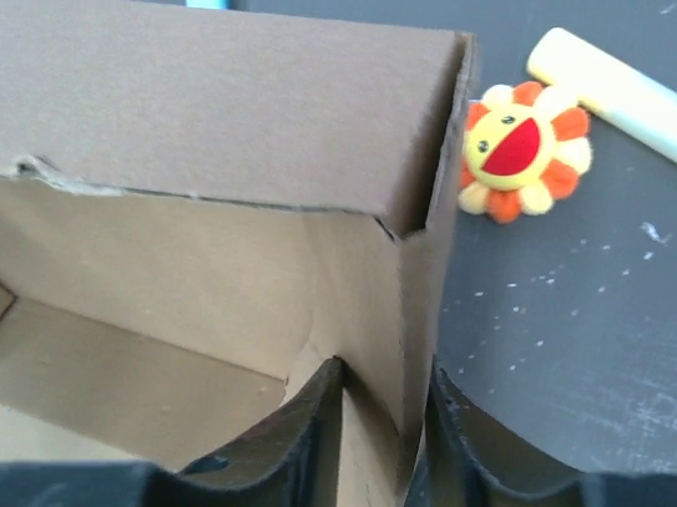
<question>To push the smiling sunflower toy off the nearer of the photo's left and right edges, which side of it do I poke, left or right?</question>
<answer>Left</answer>
<question>Suppose the smiling sunflower toy stays put and the gripper edges left from the camera's view. Does the gap between them shrink?</question>
<answer>No</answer>
